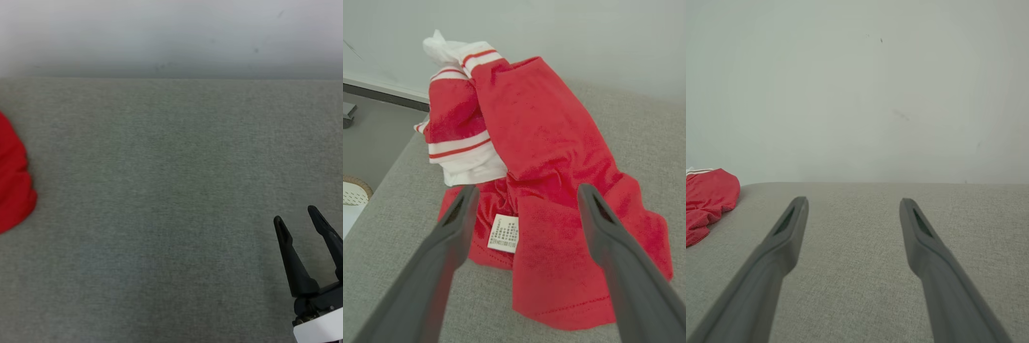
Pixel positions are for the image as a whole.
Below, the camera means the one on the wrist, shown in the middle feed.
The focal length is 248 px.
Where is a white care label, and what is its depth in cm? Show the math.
Location: (503, 234)
Endpoints: (501, 250), (508, 216)
Apparent size = √((508 − 501)² + (250 − 216)²) = 35 px
Physical size ≈ 2.2 cm
Depth = focal length × physical size / apparent size = 248 × 2.2 / 35 = 15.6 cm
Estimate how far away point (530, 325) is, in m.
0.15
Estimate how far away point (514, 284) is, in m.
0.14
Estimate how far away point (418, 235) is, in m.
0.19
